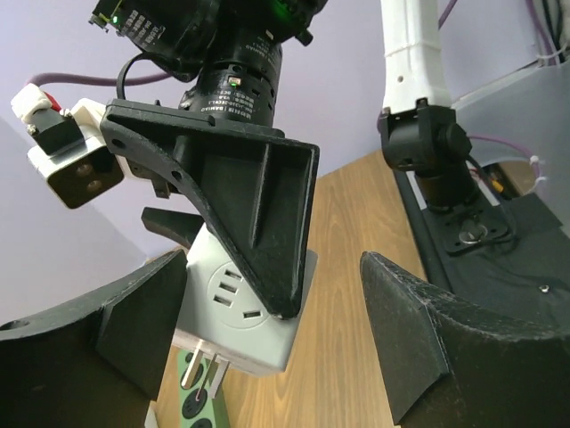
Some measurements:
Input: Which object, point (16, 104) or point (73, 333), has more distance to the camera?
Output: point (16, 104)
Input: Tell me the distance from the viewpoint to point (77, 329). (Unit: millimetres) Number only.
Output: 72
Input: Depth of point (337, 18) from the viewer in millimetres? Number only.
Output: 622
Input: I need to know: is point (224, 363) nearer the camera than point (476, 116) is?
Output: yes
